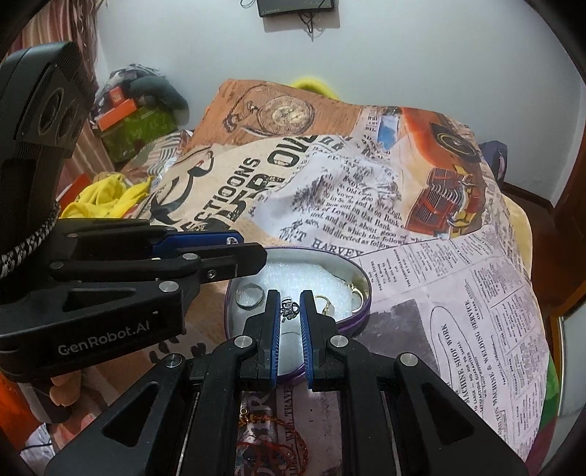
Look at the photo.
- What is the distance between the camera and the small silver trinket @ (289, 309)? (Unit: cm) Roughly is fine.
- Looks like 15 cm.
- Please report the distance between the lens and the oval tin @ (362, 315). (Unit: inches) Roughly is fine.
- About 5 in.
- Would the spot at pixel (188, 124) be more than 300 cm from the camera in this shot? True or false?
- false
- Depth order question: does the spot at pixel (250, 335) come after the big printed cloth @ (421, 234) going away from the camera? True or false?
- false
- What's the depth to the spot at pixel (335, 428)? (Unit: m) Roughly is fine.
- It's about 0.10 m away.
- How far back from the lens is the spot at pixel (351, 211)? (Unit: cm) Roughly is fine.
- It's 22 cm away.
